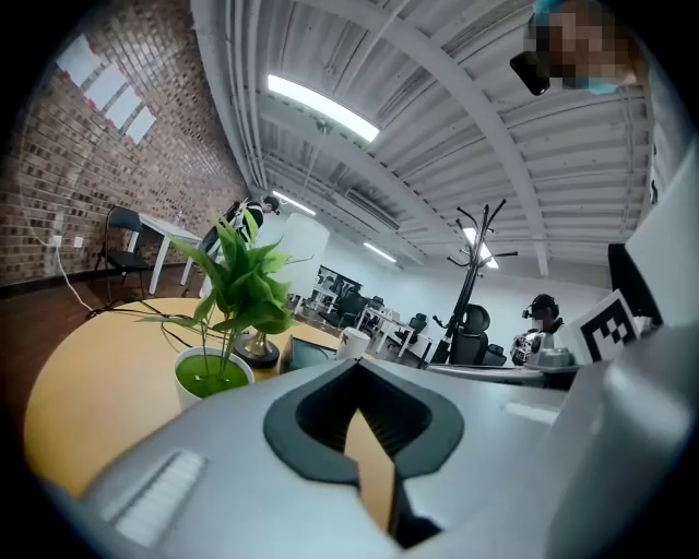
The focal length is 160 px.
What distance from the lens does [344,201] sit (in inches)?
124.96

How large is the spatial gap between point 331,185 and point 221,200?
2378mm

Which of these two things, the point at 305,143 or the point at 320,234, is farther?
the point at 305,143

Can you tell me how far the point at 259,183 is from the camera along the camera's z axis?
3.620 meters

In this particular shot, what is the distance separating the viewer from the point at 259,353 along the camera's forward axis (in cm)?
36.0

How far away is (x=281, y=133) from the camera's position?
86.61 inches

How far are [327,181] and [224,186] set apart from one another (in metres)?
2.140

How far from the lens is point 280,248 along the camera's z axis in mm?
343

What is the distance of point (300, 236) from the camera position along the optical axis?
0.359m

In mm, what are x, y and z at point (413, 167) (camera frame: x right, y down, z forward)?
(877, -1590, 2043)

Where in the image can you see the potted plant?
(226, 326)

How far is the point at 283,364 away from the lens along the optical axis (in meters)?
0.368

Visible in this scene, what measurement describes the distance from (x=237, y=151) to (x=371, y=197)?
2792 mm

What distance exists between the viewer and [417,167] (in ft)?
6.552

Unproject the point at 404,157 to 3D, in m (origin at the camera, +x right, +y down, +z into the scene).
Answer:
(0.724, -1.666, 1.939)

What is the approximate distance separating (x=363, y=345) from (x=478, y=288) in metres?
3.990

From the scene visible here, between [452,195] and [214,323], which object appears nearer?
[214,323]

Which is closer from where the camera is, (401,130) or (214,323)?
(214,323)
